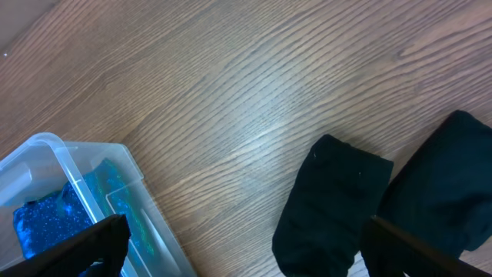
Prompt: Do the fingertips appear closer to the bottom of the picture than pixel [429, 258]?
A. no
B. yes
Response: A

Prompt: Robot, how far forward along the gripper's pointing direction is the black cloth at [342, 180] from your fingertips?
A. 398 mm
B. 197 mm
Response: B

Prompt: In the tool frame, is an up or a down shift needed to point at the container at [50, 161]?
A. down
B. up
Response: A

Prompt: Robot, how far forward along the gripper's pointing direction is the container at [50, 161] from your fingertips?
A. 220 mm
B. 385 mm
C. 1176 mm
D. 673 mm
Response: A

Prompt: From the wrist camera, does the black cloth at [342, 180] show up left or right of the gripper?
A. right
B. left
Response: A

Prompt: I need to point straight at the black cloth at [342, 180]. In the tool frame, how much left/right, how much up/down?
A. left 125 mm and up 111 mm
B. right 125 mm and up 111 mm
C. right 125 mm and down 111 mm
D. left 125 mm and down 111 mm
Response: C

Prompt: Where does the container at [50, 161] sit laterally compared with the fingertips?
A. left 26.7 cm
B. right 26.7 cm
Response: A

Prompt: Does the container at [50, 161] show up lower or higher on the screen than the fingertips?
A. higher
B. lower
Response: A

